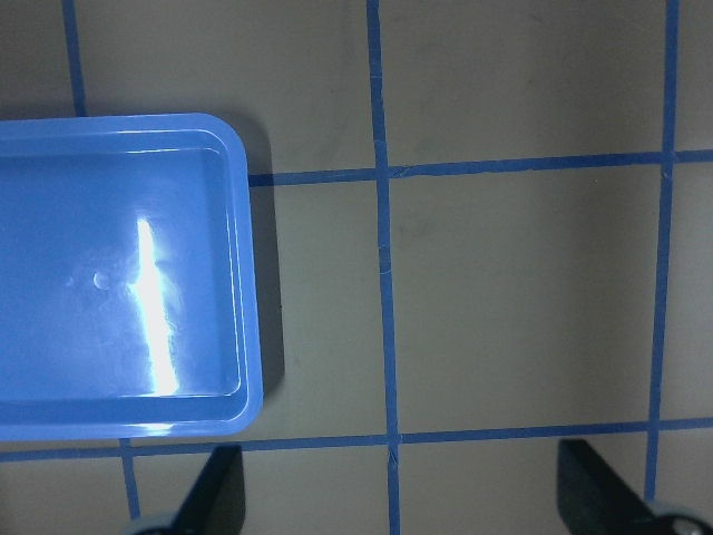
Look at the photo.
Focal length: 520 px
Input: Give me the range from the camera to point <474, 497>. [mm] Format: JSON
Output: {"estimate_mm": 488}
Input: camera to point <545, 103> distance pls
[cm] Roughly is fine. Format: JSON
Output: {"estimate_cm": 42}
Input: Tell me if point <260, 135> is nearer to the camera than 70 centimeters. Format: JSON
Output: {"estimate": true}
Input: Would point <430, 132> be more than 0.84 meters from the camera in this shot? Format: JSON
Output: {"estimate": false}
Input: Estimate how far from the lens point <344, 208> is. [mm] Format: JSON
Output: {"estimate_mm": 439}
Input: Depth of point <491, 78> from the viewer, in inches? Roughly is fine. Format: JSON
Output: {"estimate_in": 17}
